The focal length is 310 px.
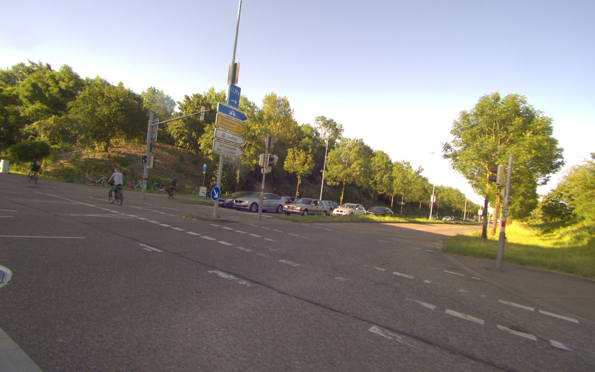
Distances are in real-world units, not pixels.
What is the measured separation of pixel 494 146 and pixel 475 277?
35.4 ft

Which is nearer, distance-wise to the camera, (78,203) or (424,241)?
(78,203)

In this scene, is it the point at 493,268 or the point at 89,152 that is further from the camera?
the point at 89,152

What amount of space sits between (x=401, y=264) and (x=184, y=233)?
6128mm

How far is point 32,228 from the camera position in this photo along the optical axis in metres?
6.72

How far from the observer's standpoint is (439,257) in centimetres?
1100

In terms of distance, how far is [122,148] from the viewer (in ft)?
124

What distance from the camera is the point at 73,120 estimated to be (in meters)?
32.2

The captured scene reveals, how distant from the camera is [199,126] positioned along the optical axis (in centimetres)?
4436

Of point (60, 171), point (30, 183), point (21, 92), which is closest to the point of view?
point (30, 183)

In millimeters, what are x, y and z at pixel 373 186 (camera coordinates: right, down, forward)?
(13216, -1328, 54118)

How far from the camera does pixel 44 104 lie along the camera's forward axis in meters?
41.8

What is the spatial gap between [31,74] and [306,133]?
5276 centimetres

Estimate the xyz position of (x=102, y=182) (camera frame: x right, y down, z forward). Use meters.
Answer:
(-18.87, -1.12, 29.35)

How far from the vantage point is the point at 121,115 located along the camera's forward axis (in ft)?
113

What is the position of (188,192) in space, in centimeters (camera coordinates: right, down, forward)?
(-1209, -21, 3357)

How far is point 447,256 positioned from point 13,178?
3046 centimetres

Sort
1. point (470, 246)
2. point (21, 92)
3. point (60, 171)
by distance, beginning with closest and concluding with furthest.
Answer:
point (470, 246) → point (60, 171) → point (21, 92)

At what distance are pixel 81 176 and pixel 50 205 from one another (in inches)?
897

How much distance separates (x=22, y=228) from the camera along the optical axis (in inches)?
262

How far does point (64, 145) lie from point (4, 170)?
1192cm

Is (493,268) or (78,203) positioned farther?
(78,203)

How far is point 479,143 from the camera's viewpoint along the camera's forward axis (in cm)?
1692
